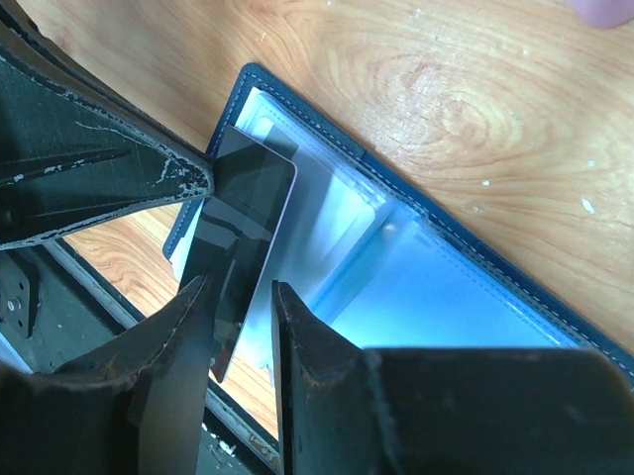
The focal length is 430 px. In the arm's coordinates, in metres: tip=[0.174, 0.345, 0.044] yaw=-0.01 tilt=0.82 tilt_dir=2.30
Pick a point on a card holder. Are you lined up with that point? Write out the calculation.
Card holder: at (389, 269)
Spot straight below the gripper: (264, 273)
Offset right in the image ≈ 0.043 m
Offset up in the image ≈ 0.007 m
Image right, in the arm's axes = (cos(yaw), sin(yaw)) = (cos(-0.01), sin(-0.01)) = (1.000, -0.010)
Image up, in the arm's axes = (-sin(yaw), cos(yaw)) = (0.010, 1.000)
Move = offset right × image right + offset up × image up = 0.043 × (1.000, -0.010) + 0.007 × (0.010, 1.000) = (0.043, 0.007) m
New position = tip + move = (0.174, 0.345) + (0.043, 0.007) = (0.217, 0.352) m
Length of the move = √(0.043² + 0.007²) = 0.044 m
Lined up (within 0.02 m)? 0.044 ≥ 0.02, so no
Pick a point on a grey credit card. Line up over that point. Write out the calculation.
Grey credit card: at (240, 218)
Spot straight below the gripper: (264, 273)
Offset right in the image ≈ -0.012 m
Offset up in the image ≈ 0.020 m
Image right, in the arm's axes = (cos(yaw), sin(yaw)) = (cos(-0.01), sin(-0.01)) = (1.000, -0.010)
Image up, in the arm's axes = (-sin(yaw), cos(yaw)) = (0.010, 1.000)
Move = offset right × image right + offset up × image up = -0.012 × (1.000, -0.010) + 0.020 × (0.010, 1.000) = (-0.012, 0.020) m
New position = tip + move = (0.174, 0.345) + (-0.012, 0.020) = (0.162, 0.365) m
Length of the move = √((-0.012)² + 0.020²) = 0.023 m
Lined up to begin with (within 0.02 m)? 0.023 ≥ 0.02, so no
